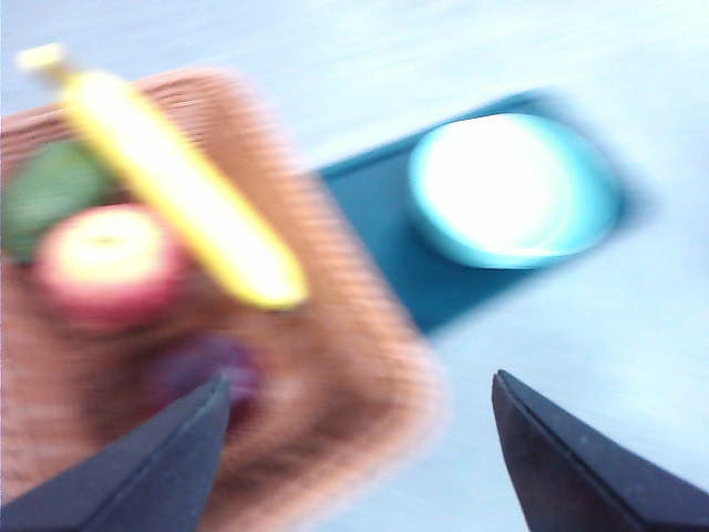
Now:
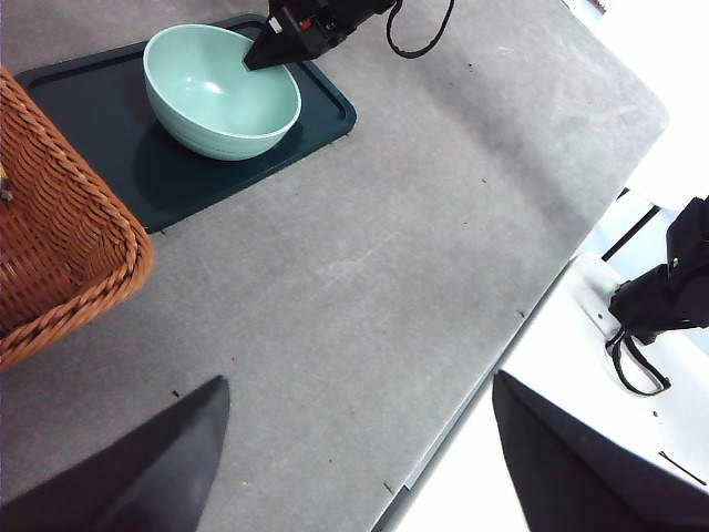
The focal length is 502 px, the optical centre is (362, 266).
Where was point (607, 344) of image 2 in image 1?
out of view
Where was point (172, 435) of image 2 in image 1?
on the gripper
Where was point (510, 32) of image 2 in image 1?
out of view
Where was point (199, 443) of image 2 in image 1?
on the gripper
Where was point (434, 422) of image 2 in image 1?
out of view
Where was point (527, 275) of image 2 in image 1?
out of view
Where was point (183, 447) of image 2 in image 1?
on the gripper
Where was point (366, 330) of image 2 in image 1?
hidden
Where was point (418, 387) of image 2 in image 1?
out of view
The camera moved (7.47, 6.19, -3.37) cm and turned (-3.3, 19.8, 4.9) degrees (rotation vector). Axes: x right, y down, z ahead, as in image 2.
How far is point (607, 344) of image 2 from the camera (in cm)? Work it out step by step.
Same point in image 1: out of view, so can't triangulate
Depth ≈ 51.8 cm
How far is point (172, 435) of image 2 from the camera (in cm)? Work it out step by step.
Same point in image 1: it moves with the camera, so can't triangulate
Depth ≈ 9.2 cm
